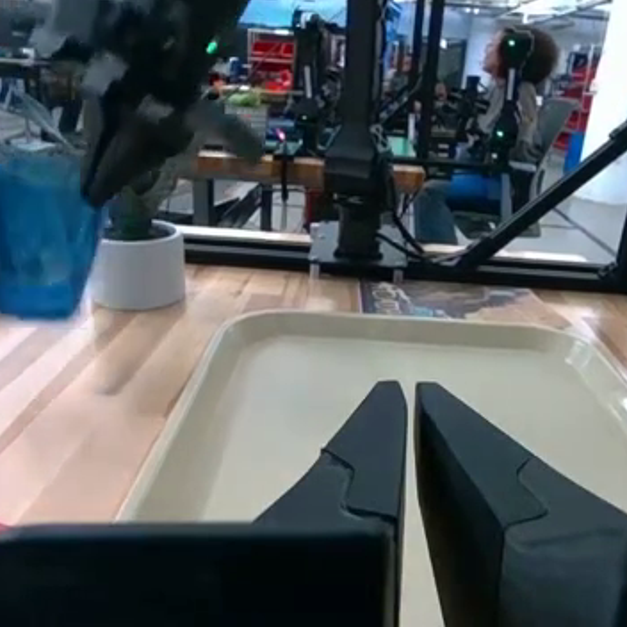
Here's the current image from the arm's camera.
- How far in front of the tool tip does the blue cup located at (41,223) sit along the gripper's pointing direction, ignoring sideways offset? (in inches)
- Close to 13.3 inches.
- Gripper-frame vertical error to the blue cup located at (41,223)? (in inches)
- It's 1.2 inches down.
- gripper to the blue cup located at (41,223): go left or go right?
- That's left.
